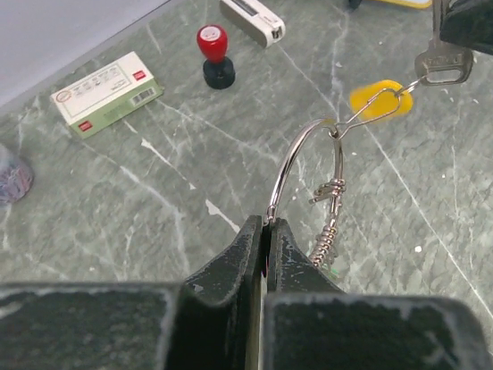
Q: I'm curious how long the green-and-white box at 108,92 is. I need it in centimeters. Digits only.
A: 11.0
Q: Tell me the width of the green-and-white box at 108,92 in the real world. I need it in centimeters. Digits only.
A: 6.3
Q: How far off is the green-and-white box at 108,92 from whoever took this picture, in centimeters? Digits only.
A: 40.8
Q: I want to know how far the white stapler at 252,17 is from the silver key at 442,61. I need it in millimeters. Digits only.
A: 379
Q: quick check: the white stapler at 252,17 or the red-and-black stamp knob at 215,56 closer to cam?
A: red-and-black stamp knob
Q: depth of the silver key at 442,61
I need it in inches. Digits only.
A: 6.3
